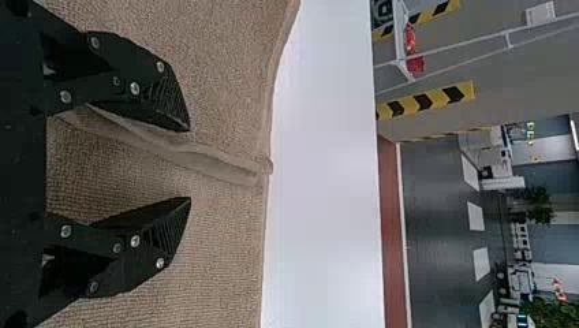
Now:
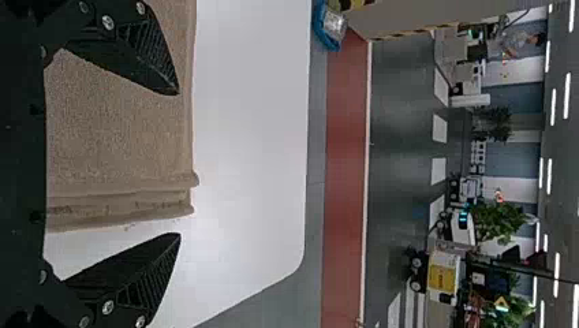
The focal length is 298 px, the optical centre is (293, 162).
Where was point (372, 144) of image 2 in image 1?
[408, 246]
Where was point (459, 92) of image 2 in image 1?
[489, 175]
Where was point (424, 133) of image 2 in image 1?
[460, 223]
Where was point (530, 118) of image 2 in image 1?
[572, 198]
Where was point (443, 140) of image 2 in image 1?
[480, 228]
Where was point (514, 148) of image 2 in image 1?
[559, 230]
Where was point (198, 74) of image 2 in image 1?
out of view
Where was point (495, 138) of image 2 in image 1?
[536, 220]
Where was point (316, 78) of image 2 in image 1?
hidden
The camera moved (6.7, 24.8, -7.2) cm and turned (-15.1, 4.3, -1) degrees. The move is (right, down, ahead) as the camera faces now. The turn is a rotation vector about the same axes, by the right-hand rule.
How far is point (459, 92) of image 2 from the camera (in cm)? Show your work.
In image 1: (489, 175)
Lens distortion: small
Corrected for the turn = (489, 175) rotated by (15.1, -4.3, 1) degrees = (463, 100)
Shift in y = 100 - 92 = 8 px, too small to triangulate
Depth ~ 809.6 cm
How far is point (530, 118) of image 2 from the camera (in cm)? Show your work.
In image 1: (572, 198)
Lens distortion: small
Corrected for the turn = (572, 198) rotated by (15.1, -4.3, 1) degrees = (533, 124)
Shift in y = 124 - 118 = 6 px, too small to triangulate
Depth ~ 1118.9 cm
